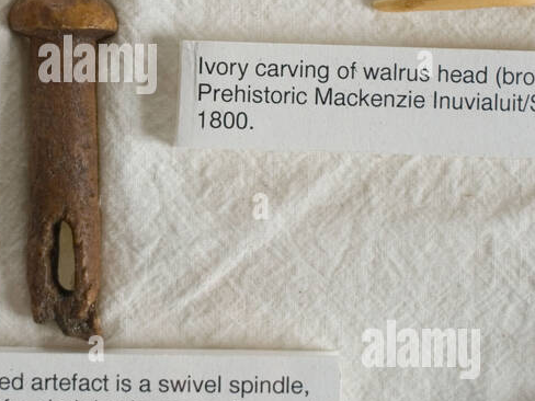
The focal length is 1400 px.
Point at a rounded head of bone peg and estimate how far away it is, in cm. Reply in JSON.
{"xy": [61, 14], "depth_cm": 25.4}
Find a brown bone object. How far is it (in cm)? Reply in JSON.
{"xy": [63, 159], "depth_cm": 25.7}
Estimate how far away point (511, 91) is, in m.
0.261
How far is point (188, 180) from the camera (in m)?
0.264
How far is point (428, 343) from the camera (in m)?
0.264
